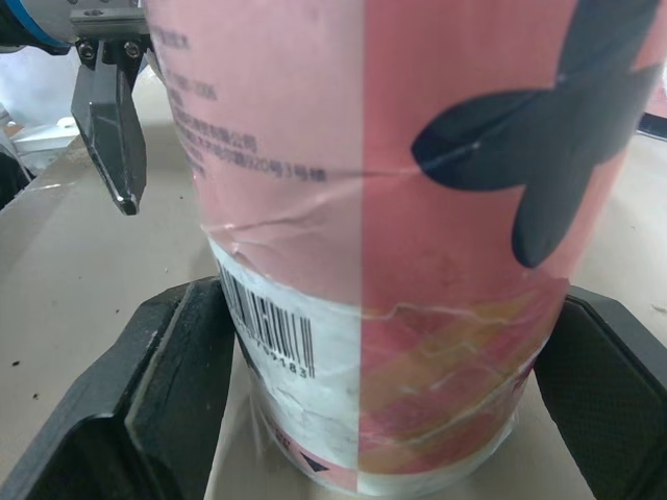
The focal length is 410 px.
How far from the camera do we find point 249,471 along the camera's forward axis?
83mm

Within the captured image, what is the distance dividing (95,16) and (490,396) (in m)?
0.16

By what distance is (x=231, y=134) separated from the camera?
49 mm

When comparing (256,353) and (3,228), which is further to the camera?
(3,228)

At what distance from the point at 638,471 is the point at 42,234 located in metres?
0.19

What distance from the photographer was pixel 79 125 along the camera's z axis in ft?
0.39

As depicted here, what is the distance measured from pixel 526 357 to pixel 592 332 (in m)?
0.01

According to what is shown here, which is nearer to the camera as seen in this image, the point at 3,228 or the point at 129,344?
the point at 129,344

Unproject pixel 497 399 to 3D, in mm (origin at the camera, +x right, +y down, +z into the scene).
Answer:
(26, 24, 65)

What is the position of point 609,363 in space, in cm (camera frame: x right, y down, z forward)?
(4.4, 1.8, 6.4)

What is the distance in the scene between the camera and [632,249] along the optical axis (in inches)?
5.40

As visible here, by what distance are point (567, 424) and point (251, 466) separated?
2.45 inches

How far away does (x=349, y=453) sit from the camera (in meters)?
0.07

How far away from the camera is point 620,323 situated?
0.07m

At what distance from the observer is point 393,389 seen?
0.06 metres

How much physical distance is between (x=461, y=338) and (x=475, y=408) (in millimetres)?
17

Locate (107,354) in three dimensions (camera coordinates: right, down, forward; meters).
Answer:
(-0.034, 0.016, 0.060)

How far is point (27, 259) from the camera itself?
5.55 inches

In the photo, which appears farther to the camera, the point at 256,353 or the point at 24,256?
the point at 24,256

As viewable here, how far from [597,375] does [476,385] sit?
2.3cm

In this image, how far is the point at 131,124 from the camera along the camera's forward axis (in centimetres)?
12.9
